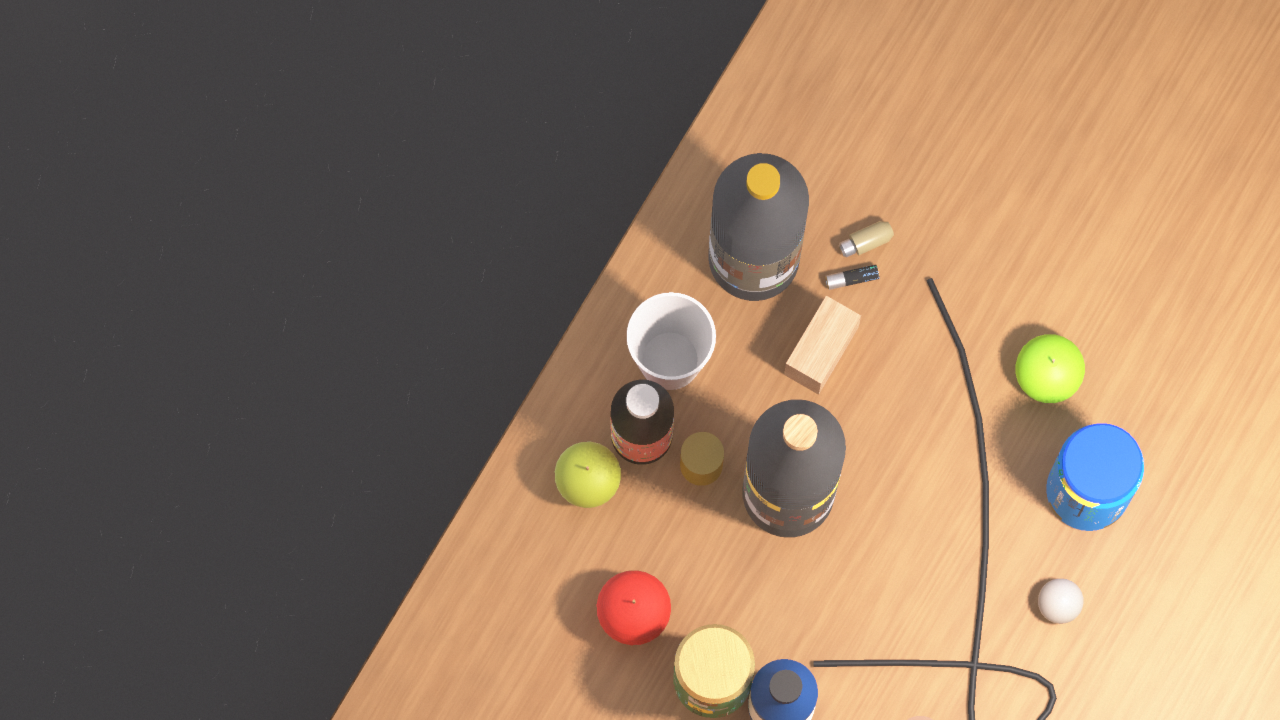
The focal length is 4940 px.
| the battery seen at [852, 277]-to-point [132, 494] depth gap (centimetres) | 72 |
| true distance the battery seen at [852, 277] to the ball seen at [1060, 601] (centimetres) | 37 |
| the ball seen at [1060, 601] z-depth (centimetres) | 463 |
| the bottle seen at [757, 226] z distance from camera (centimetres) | 448 |
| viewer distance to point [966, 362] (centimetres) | 471 |
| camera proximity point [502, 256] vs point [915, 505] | point [915, 505] |
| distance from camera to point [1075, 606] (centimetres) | 463 |
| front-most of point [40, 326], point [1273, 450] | point [1273, 450] |
